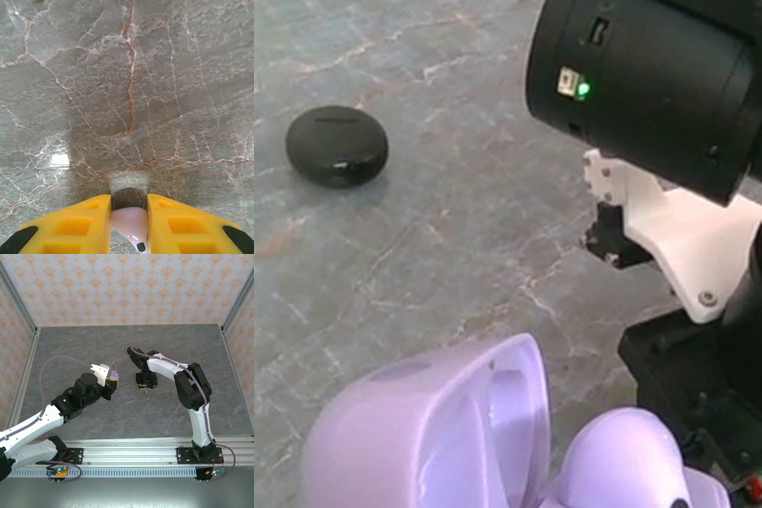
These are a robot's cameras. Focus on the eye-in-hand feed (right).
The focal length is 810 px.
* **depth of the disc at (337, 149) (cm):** 39
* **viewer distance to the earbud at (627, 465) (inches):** 3
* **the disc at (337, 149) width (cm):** 5
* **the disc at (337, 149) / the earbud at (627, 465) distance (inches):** 14
